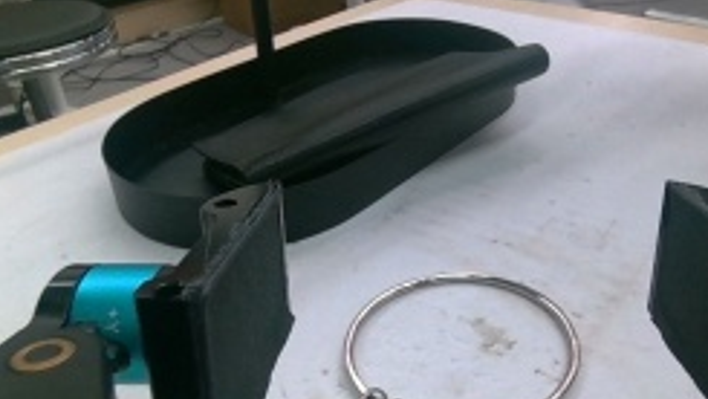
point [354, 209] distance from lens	31.8 cm
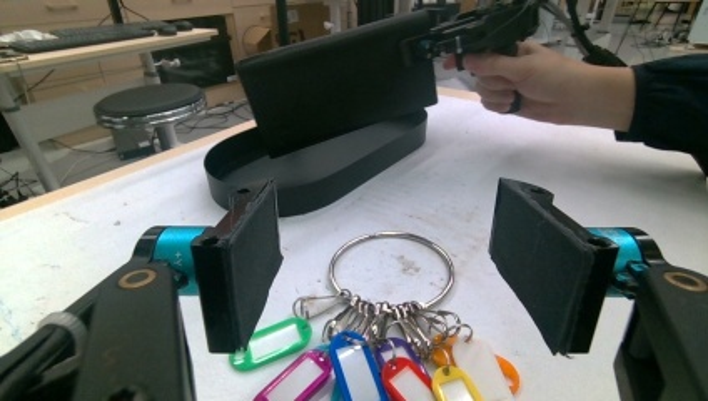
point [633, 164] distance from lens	39.1 cm
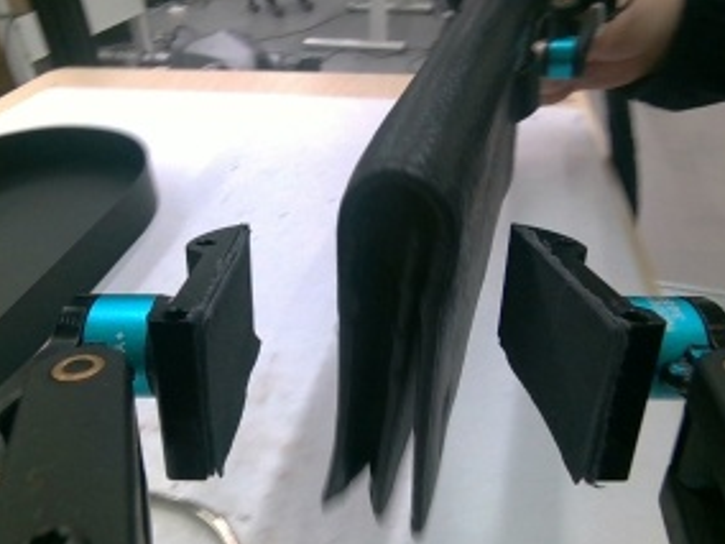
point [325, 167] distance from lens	38.2 cm
